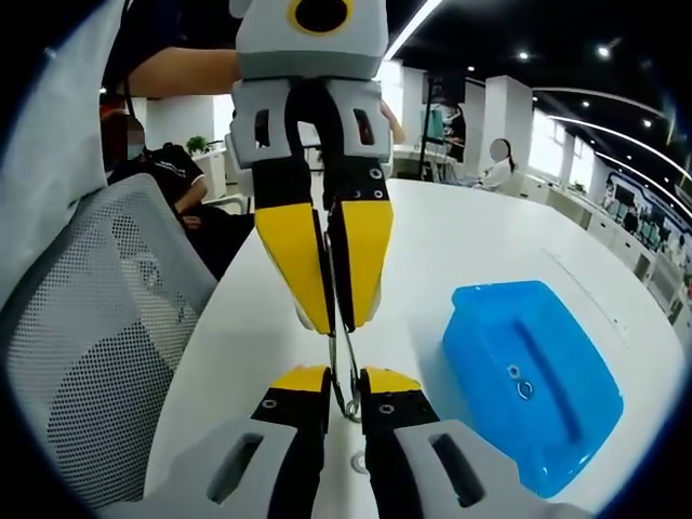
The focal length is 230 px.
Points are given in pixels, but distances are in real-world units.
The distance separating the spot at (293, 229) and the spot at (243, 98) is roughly 7.7 cm.
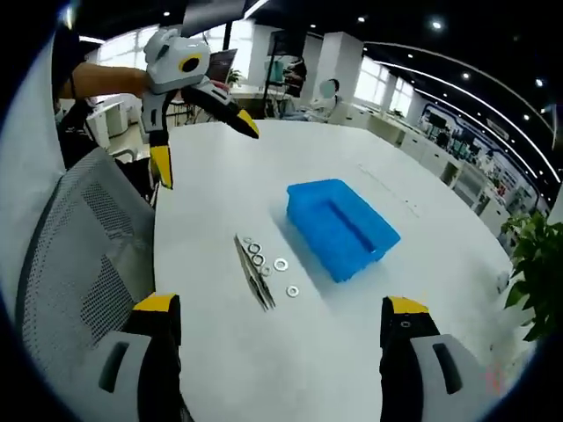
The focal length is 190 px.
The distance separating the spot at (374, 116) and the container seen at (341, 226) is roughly 305.0 cm.
